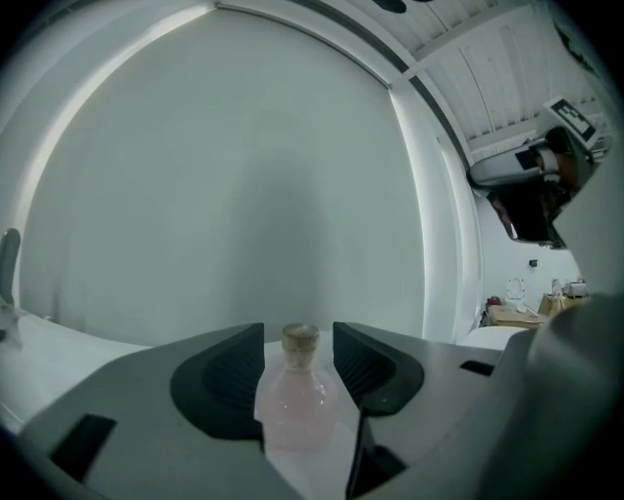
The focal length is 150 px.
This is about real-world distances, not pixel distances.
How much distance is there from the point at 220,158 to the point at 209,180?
0.057m

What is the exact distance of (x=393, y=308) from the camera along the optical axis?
0.539 m

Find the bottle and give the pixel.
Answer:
(299, 400)

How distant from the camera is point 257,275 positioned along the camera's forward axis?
0.967 ft

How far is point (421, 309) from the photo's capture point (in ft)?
2.285

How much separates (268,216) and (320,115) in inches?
17.21

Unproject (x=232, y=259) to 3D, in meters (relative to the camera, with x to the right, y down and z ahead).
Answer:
(-0.151, 0.018, 0.274)

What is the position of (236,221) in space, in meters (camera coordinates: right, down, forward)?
(-0.149, -0.057, 0.284)

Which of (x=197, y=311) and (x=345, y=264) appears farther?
(x=345, y=264)

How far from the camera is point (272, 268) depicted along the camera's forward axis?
313 millimetres

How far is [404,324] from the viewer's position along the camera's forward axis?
1.929 feet

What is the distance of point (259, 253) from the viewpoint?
11.90 inches

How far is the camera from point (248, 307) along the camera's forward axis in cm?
27.8

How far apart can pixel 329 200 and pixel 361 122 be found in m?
0.508

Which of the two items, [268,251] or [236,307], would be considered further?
[268,251]

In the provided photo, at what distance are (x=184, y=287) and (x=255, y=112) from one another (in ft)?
1.500

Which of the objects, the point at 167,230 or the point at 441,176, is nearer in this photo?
the point at 167,230

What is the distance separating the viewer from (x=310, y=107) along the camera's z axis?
16.61 inches
